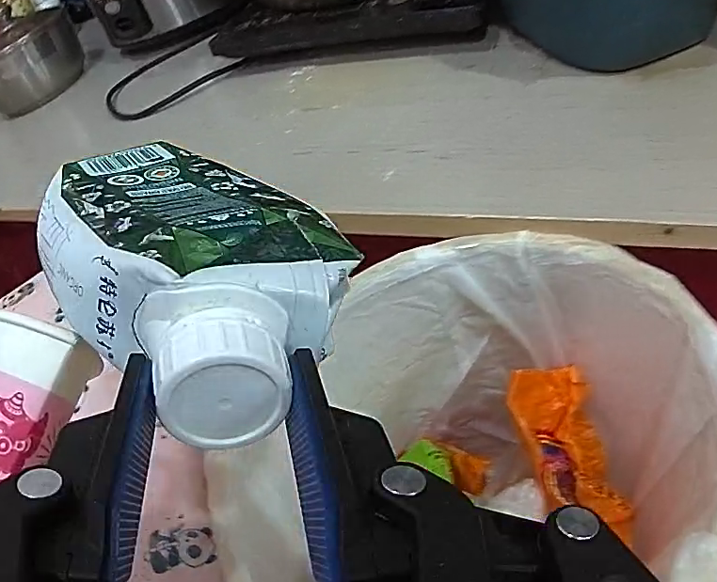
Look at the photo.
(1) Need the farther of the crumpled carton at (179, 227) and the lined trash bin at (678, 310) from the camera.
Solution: The lined trash bin
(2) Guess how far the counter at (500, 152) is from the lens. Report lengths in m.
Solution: Around 0.353 m
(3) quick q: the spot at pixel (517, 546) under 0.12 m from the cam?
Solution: Yes
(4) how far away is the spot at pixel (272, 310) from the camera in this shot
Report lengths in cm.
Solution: Around 11.8 cm
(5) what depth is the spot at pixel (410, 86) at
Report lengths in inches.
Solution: Around 17.4 in
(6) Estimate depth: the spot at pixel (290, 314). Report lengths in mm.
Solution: Around 121 mm
